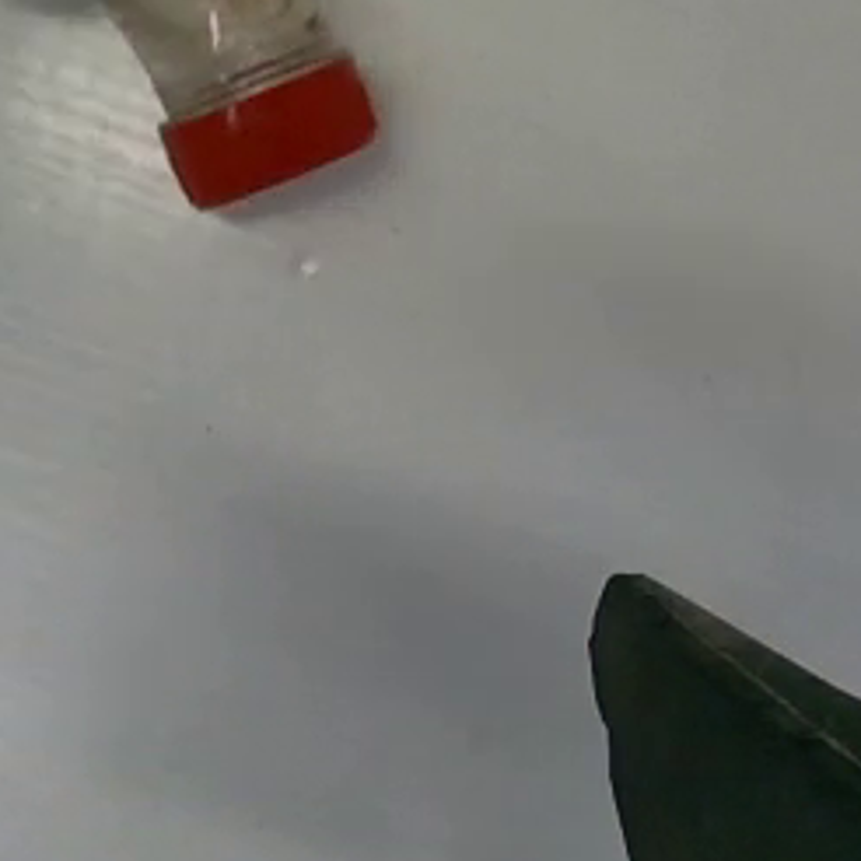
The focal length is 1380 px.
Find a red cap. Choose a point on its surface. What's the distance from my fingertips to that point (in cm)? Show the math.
Where the fingertips would meet: at (197, 604), depth ≈ 14.9 cm
Red cap: at (285, 131), depth ≈ 24.8 cm
Forward = object depth - fingertip depth = 24.8 - 14.9 = 9.9 cm
Right of the fingertips ≈ 1.2 cm
Down from the fingertips ≈ -7.2 cm
Straight-line distance = √(forward² + right² + down²) = √(9.9² + 1.2² + (-7.2)²) = 12.3 cm
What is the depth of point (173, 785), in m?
0.304
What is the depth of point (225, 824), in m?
0.305
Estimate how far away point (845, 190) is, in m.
0.276
